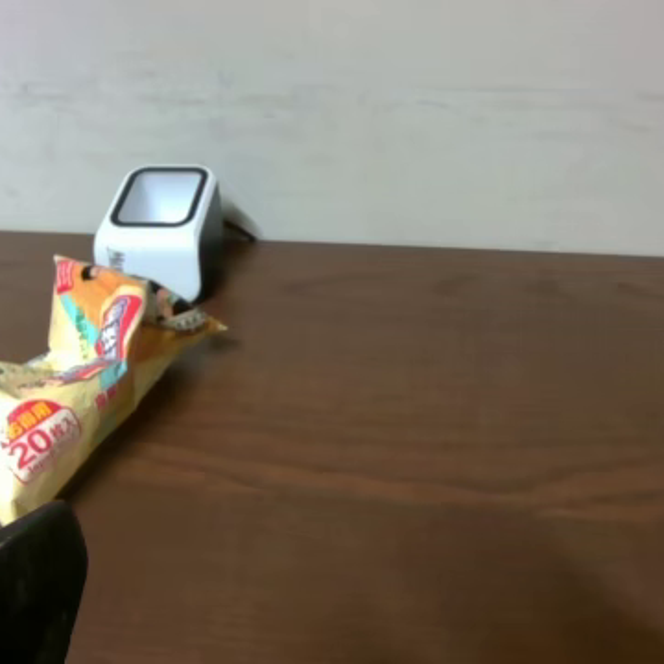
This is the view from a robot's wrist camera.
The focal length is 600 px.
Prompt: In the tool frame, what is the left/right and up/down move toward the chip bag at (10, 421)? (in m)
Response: left by 0.184 meters; down by 0.094 meters

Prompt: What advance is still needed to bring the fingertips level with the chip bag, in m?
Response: 0.178 meters

